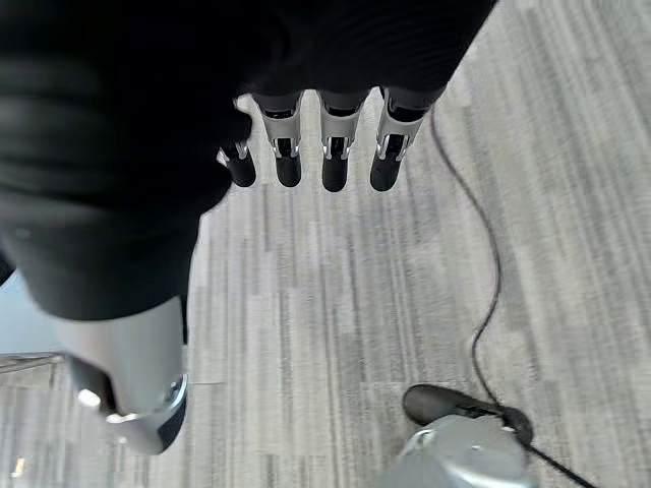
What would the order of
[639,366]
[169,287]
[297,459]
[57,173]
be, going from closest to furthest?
[57,173]
[169,287]
[639,366]
[297,459]

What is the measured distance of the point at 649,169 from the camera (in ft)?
1.790

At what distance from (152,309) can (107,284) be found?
0.011m

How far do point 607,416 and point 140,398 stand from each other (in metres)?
0.704

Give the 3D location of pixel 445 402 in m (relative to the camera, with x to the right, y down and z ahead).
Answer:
(0.216, 0.228, 0.518)

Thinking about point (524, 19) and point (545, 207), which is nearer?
point (545, 207)

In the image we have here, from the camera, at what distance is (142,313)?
69mm

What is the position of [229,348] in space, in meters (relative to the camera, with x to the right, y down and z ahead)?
(-0.189, 0.206, 0.751)

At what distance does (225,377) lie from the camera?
29.19 inches

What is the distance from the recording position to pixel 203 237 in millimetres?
843

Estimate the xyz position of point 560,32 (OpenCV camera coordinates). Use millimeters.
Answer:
(501, -457, 635)

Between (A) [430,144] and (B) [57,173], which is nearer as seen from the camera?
(B) [57,173]

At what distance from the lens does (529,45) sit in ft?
2.128

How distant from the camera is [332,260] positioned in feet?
2.228

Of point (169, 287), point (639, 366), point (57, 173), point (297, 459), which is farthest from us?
point (297, 459)

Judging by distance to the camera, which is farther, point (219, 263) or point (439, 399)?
point (219, 263)

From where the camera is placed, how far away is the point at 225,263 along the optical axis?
31.52 inches

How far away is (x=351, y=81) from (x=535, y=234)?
620mm

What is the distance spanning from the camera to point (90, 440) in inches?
33.94

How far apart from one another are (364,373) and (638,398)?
0.430 m

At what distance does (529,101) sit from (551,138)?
9.0cm

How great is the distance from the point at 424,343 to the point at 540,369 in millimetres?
186

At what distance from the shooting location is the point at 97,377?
73mm
